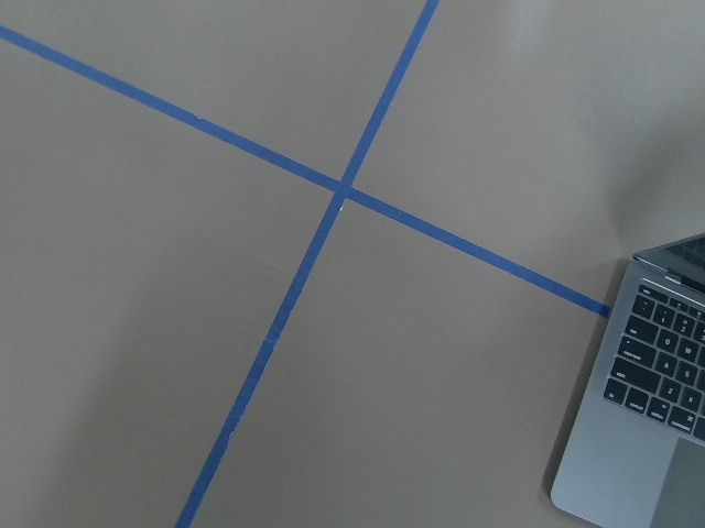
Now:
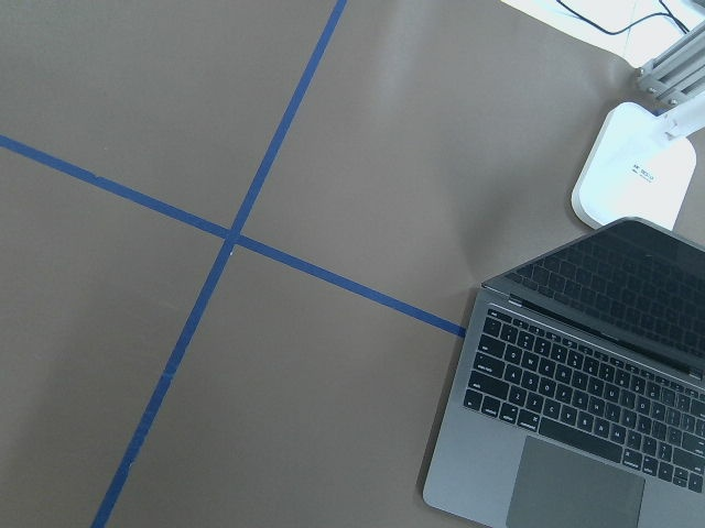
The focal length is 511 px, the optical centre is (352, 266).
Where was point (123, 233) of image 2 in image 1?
[225, 182]
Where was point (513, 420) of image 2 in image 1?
[663, 418]
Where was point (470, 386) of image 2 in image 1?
[613, 375]
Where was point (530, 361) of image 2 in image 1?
[687, 350]
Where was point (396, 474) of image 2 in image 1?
[519, 469]
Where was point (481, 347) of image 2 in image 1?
[629, 329]
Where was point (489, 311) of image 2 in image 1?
[641, 288]
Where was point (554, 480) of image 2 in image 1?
out of view
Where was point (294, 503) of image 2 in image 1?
[404, 491]
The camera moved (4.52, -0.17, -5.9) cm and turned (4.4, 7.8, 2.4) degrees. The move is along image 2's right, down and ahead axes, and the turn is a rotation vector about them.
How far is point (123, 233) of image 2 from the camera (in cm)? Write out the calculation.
Same point in image 1: (225, 182)
Lens distortion: small
With the camera's turn undone = (225, 182) rotated by (-4.4, -7.8, -2.4) degrees = (147, 226)
Disparity in x = 147 - 123 = 24 px
Pixels from centre = 147 - 352 = -205 px
Depth = (focal length * move right - pixels from centre * move ahead) / disparity = (511 * 4.52 - (-205) * (-5.9)) / 24 = (2309.72 - 1209.5) / 24 = 1100.22 / 24 = 45.8 cm
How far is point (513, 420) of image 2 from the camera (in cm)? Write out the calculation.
Same point in image 1: (663, 418)
Lens distortion: small
With the camera's turn undone = (663, 418) rotated by (-4.4, -7.8, -2.4) degrees = (587, 438)
Disparity in x = 587 - 513 = 74 px
Pixels from centre = 587 - 352 = 235 px
Depth = (focal length * move right - pixels from centre * move ahead) / disparity = (511 * 4.52 - 235 * (-5.9)) / 74 = (2309.72 - (-1386.5)) / 74 = 3696.22 / 74 = 49.9 cm
